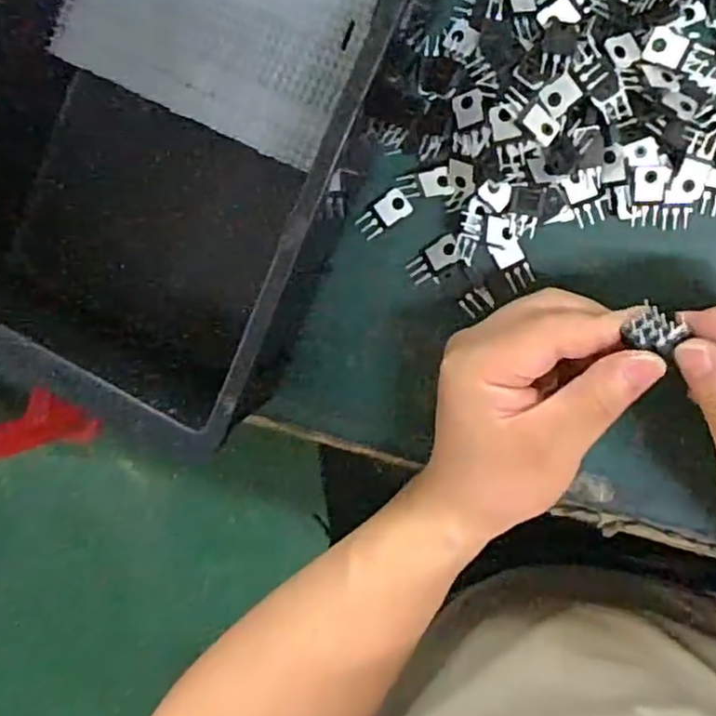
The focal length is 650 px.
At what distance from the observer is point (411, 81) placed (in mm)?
327

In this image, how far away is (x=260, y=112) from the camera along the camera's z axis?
32.3 centimetres

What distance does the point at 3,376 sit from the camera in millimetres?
1127

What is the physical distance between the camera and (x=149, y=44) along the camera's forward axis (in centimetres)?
33.0

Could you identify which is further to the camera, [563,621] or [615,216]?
[563,621]

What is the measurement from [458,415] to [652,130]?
16.7cm

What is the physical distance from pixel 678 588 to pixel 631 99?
30.2 cm

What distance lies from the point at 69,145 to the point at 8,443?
95.5cm

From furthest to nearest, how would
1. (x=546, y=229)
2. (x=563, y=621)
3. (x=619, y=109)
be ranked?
(x=563, y=621) → (x=546, y=229) → (x=619, y=109)

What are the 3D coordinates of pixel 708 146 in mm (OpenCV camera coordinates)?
(167, -101, 286)

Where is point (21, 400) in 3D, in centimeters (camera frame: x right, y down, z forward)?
(-55.4, 5.8, 118.0)

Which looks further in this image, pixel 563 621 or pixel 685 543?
pixel 563 621

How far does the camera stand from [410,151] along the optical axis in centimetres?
33.4

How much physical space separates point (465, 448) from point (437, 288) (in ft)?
0.299

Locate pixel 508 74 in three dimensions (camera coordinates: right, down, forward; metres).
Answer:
(0.073, -0.138, 0.296)

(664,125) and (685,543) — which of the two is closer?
(664,125)

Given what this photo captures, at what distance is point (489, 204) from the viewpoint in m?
0.318

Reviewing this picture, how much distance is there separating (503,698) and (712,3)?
352 millimetres

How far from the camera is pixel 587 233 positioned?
31.7 centimetres

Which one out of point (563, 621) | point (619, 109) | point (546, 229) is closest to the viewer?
point (619, 109)

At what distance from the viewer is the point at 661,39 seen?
275 mm

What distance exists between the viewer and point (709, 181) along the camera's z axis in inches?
11.60

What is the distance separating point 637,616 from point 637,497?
80 millimetres
